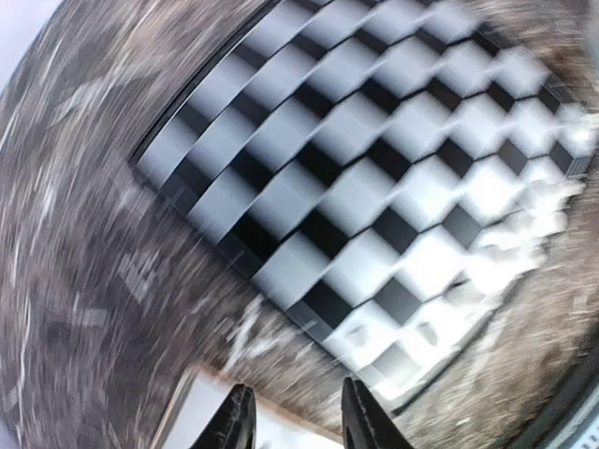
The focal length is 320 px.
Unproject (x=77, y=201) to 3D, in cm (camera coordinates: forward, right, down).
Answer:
(26.0, -20.4, -2.3)

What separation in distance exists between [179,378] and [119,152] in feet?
0.657

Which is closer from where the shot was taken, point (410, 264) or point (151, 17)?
point (410, 264)

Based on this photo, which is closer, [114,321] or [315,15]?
[315,15]

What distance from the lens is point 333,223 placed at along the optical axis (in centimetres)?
19.8

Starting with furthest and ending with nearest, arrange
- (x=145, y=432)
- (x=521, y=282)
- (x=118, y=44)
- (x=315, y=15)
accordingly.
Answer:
1. (x=118, y=44)
2. (x=145, y=432)
3. (x=315, y=15)
4. (x=521, y=282)

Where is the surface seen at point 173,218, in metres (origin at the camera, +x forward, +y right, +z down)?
(0.238, -0.091, -0.006)

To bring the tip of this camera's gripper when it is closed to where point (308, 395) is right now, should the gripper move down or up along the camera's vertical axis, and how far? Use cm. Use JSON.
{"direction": "down", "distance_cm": 7.0}

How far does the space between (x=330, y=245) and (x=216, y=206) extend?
81 mm

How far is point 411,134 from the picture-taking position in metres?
0.190

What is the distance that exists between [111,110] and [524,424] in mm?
455

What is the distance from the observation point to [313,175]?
0.201m

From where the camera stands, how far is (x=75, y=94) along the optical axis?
0.268 metres

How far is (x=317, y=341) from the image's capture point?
0.198 metres

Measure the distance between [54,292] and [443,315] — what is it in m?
0.349

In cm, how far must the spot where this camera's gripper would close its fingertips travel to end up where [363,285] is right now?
11.1

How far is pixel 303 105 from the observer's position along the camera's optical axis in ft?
0.670

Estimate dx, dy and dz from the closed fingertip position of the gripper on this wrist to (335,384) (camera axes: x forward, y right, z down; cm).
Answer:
(11.7, 2.9, 6.0)

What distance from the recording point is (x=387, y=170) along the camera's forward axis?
0.193 m

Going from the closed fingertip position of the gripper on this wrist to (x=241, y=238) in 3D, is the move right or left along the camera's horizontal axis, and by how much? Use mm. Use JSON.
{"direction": "left", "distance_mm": 36}

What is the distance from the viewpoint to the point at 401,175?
7.52 inches

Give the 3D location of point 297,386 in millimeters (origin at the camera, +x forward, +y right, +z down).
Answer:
(215, 4, 118)

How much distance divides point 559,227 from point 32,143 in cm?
50.7

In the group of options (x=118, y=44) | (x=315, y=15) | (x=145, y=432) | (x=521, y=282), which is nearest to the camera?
(x=521, y=282)

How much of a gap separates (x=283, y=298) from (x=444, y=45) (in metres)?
0.210

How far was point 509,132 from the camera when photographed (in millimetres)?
177

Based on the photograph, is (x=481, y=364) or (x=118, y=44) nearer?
(x=481, y=364)
